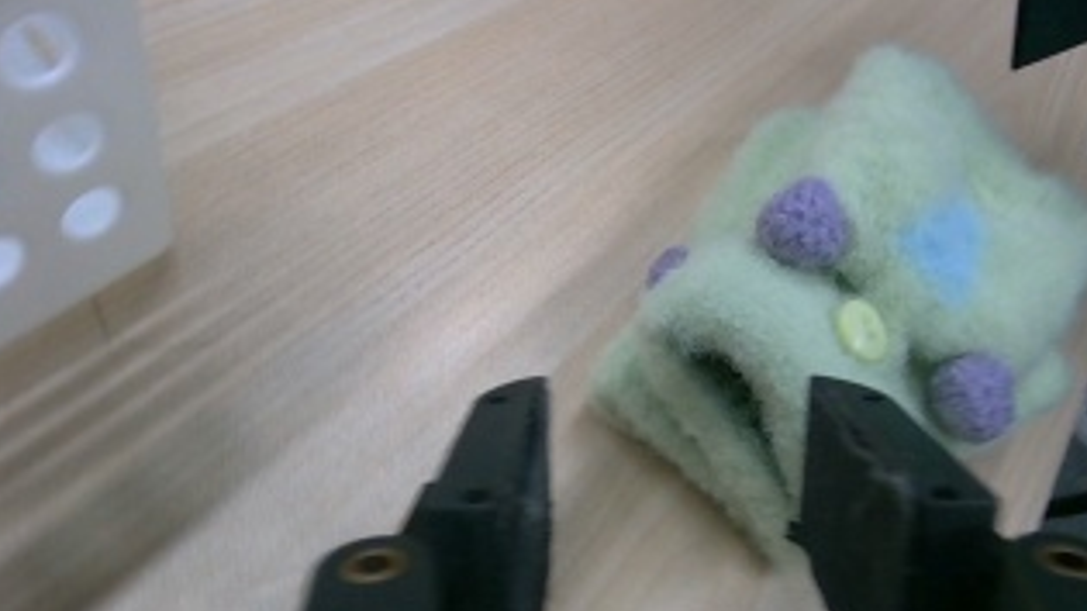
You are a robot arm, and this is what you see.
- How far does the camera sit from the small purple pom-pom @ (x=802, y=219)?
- approximately 13.4 centimetres
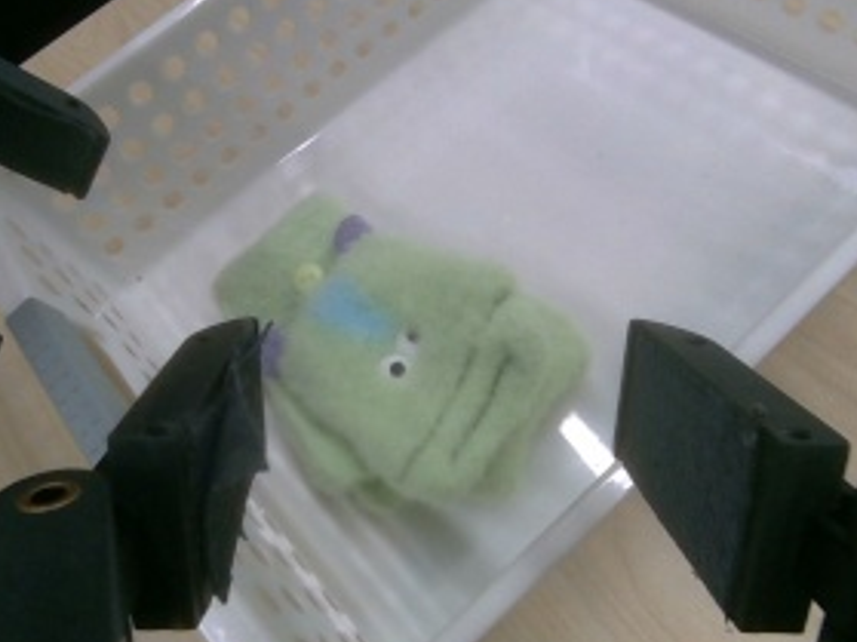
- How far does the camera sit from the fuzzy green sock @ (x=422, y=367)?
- approximately 19.6 centimetres
